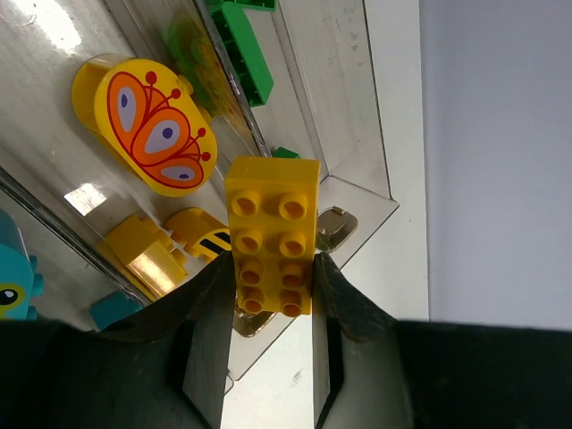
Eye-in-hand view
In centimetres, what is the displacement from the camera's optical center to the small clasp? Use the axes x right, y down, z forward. [3.8, 0.4, 25.3]
